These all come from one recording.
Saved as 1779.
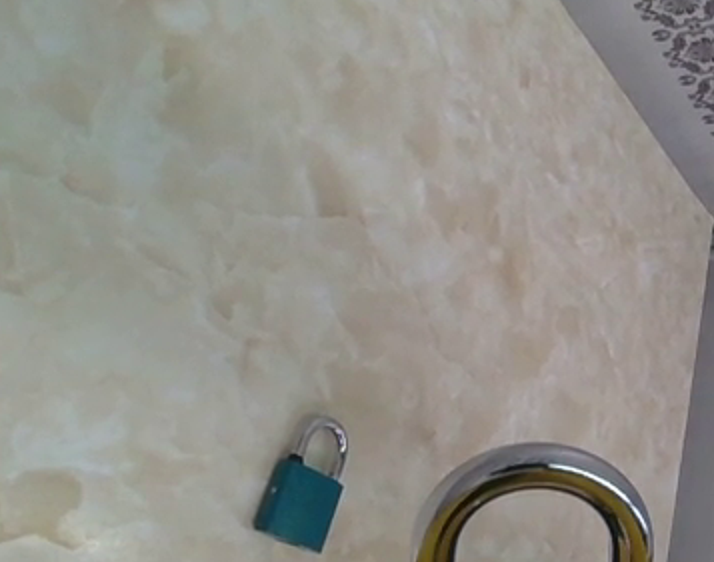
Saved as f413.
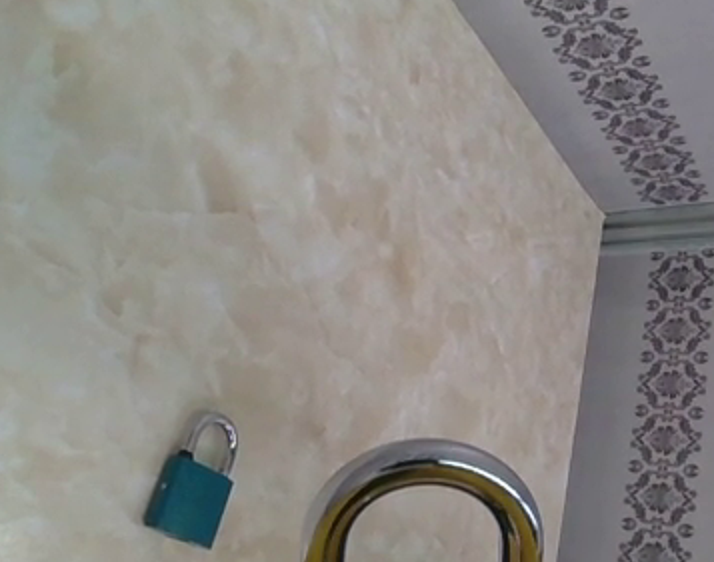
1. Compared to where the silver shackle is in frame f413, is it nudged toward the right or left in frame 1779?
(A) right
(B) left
(A)
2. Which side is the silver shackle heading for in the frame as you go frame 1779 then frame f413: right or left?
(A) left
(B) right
(A)
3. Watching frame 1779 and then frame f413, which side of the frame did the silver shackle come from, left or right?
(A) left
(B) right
(B)
